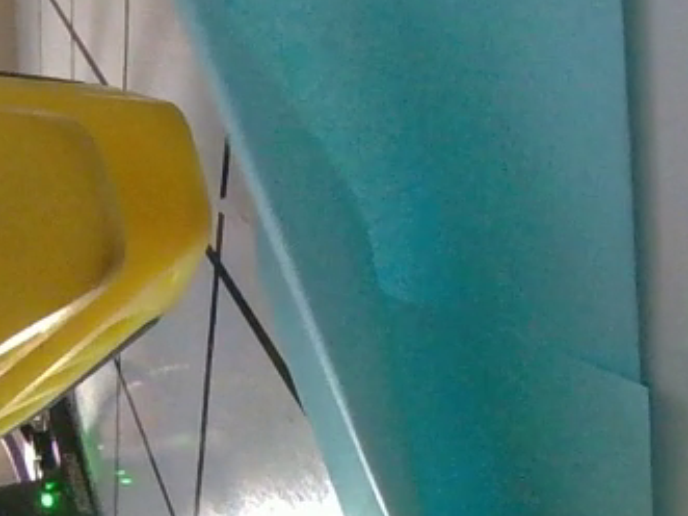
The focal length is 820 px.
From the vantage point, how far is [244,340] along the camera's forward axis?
181 mm

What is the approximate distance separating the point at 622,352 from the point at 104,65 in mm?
256

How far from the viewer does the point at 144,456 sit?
28.8 centimetres

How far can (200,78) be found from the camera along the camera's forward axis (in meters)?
0.195

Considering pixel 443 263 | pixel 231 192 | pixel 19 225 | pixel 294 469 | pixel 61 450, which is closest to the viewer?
pixel 19 225

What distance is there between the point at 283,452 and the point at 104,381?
0.679ft

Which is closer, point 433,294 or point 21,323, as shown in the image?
point 21,323

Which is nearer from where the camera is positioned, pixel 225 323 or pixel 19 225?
pixel 19 225

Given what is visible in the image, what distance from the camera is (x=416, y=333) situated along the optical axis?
0.095m

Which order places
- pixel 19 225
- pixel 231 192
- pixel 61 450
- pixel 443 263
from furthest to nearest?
pixel 61 450 → pixel 231 192 → pixel 443 263 → pixel 19 225

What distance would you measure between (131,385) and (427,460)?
8.60 inches

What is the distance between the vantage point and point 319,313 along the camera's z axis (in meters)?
0.091

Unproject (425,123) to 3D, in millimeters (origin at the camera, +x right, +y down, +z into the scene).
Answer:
(9, -15, 89)

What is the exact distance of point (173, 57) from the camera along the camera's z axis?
0.214 meters

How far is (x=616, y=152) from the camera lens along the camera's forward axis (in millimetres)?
75

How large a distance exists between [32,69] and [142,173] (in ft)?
1.463

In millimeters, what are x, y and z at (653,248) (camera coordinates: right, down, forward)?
(29, -1, 74)

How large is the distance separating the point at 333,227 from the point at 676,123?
0.039m

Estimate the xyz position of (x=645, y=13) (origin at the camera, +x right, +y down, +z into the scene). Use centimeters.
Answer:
(2.7, -2.2, 7.2)

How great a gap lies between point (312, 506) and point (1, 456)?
32.0 cm

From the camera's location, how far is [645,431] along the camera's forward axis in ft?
0.246

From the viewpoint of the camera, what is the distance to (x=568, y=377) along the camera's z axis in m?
0.082
